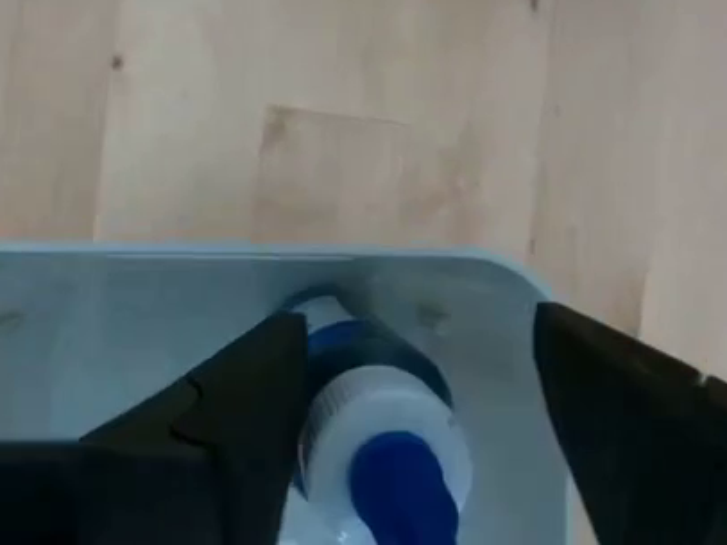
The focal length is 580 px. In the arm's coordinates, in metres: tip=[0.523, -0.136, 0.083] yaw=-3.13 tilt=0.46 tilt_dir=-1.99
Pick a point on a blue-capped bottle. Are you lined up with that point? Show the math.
Blue-capped bottle: pixel (375, 436)
Spot straight below the gripper: (353, 298)
Offset right in the image ≈ -0.013 m (measured in the arm's xy plane; from this camera angle, the point appears right of the landing spot)
Offset up in the image ≈ -0.015 m
Image right, in the arm's axes = (cos(yaw), sin(yaw)) = (cos(-3.13), sin(-3.13)) = (-1.000, -0.012)
Image up, in the arm's axes = (-sin(yaw), cos(yaw)) = (0.012, -1.000)
Move = offset right * image right + offset up * image up = -0.013 * (-1.000, -0.012) + (-0.015) * (0.012, -1.000) = (0.013, 0.015) m
New position = tip + move = (0.523, -0.136) + (0.013, 0.015) = (0.536, -0.121) m
Distance to move = sqrt(0.013^2 + 0.015^2) = 0.01985 m
Lined up (within 0.02 m)? 0.01985 < 0.02, so yes
